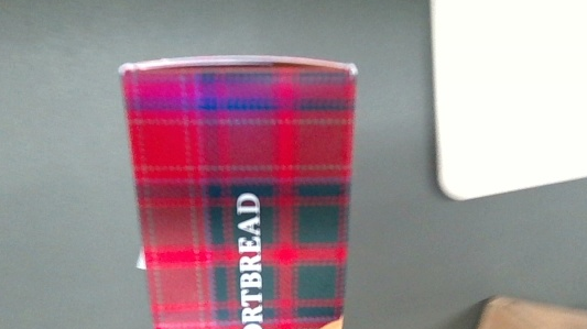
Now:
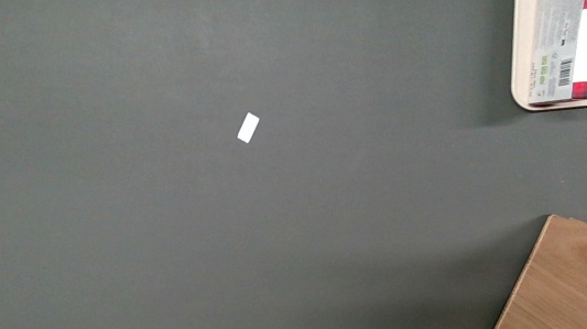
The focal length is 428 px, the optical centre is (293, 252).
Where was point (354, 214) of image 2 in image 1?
hidden
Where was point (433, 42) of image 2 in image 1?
hidden
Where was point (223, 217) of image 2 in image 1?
out of view
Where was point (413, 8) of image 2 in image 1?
hidden
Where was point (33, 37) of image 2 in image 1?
out of view
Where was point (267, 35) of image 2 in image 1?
hidden
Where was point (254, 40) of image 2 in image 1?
hidden
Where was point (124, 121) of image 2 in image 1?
out of view
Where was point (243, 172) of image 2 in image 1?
hidden
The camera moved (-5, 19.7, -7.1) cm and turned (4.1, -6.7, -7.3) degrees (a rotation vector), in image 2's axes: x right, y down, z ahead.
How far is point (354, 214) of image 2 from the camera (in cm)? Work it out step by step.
Match in image 1: hidden, so can't triangulate
Estimated depth ≈ 62.5 cm
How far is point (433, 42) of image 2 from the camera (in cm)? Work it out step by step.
Match in image 1: hidden, so can't triangulate
Estimated depth ≈ 55.9 cm
